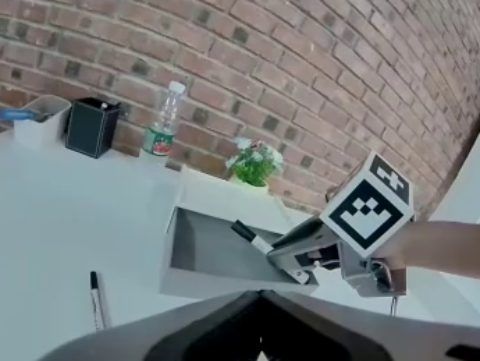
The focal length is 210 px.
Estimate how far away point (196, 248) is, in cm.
33.7
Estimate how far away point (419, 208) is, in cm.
103.8
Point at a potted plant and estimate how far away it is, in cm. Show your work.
Pixel: (255, 160)
Edge pixels: (234, 156), (273, 172)
Size in pixels = √((273 - 234)² + (172 - 156)²) = 42 px
Real size ≈ 10.6 cm
Depth = focal length · real size / size in pixels = 210 · 10.6 / 42 = 53.0 cm
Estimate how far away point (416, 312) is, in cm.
45.2
